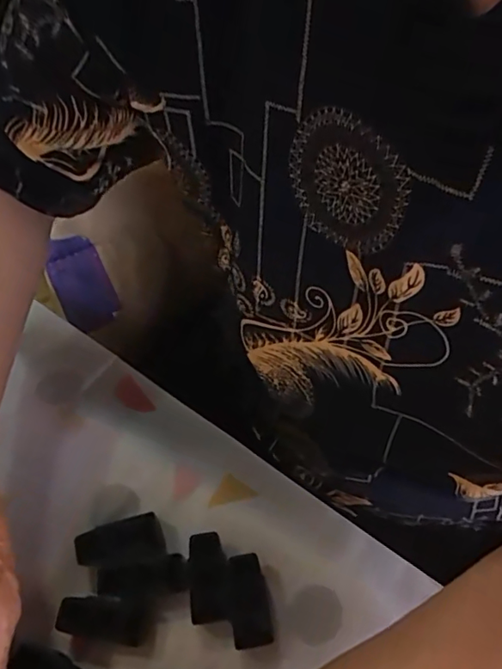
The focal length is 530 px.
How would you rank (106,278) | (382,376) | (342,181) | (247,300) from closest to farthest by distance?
(342,181) → (382,376) → (247,300) → (106,278)

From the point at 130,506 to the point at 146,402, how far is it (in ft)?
0.28

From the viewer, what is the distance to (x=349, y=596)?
316 mm

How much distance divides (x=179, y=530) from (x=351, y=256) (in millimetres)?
207

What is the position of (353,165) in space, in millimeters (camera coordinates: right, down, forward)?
(43, -70, 224)

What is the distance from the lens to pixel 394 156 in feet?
0.68

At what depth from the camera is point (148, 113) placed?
292 mm

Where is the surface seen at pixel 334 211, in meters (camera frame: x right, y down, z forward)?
(0.039, -0.057, 0.248)

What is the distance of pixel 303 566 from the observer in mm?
327

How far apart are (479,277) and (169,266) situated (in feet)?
1.14

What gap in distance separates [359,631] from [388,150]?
0.27 metres

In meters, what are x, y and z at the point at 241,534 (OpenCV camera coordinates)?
(-0.006, 0.131, 0.338)

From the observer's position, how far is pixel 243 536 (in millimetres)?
337

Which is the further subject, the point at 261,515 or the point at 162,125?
the point at 261,515

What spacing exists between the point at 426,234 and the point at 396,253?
0.02m

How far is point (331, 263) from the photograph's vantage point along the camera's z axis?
270mm

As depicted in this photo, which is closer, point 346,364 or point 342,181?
point 342,181

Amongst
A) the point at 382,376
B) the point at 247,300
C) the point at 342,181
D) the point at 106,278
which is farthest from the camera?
the point at 106,278

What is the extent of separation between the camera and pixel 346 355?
30.4 centimetres

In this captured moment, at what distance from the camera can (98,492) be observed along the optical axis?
352mm

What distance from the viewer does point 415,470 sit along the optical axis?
1.079ft

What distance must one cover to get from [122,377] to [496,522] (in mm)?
310

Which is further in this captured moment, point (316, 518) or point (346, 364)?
point (316, 518)
